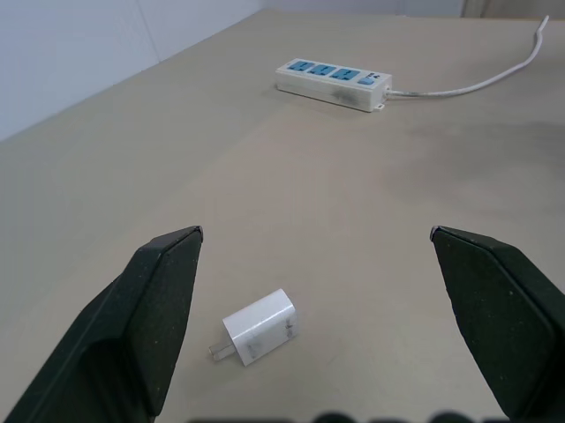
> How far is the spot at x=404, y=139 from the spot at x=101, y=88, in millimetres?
~533 millimetres
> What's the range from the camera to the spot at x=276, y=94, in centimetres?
It's about 51 centimetres away.
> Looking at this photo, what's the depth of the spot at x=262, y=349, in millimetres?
It's roughly 221 millimetres from the lens.
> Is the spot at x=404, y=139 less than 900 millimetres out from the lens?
yes
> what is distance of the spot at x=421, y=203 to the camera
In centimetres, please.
Close to 32 centimetres.
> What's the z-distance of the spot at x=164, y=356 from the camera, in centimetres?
7 centimetres or so.
